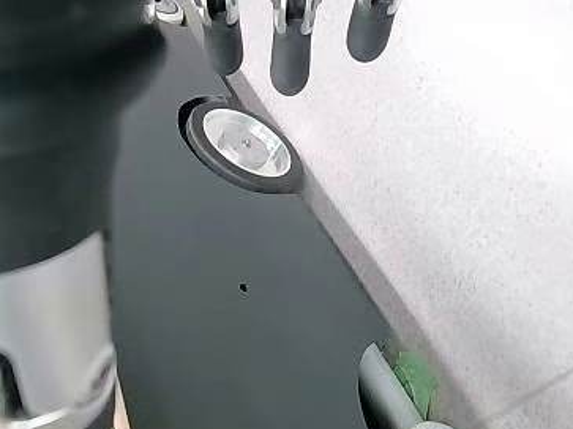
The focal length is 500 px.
- Tell me the distance from the viewpoint to pixel (491, 316).
1. 575 millimetres 2. 945 millimetres
- 1
- Estimate depth: pixel (136, 349).
1. 392 millimetres 2. 563 millimetres
- 1
- Estimate the distance between the camera and pixel (103, 377).
1. 55 millimetres 2. 27 millimetres 3. 39 millimetres 4. 77 millimetres
- 4
- Does pixel (229, 354) lie beyond 800 millimetres of the camera?
1. No 2. Yes
- 1
- How far is pixel (284, 156) from pixel (224, 390)?
1. 430 millimetres 2. 284 millimetres
- 1
- Estimate the distance between the camera and pixel (224, 390).
1. 853 millimetres 2. 416 millimetres
- 2
- What's the distance from my viewpoint to pixel (284, 156)?
1. 775 millimetres 2. 371 millimetres
- 1
